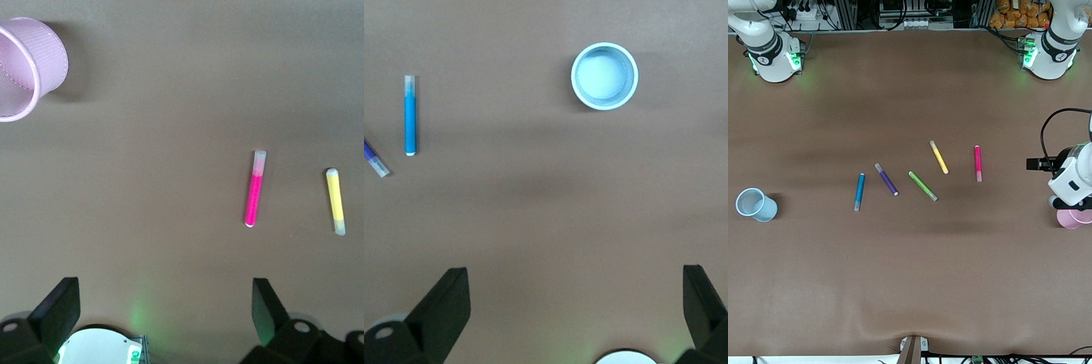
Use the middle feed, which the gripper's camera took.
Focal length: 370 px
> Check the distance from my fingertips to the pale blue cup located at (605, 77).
around 44.2 cm
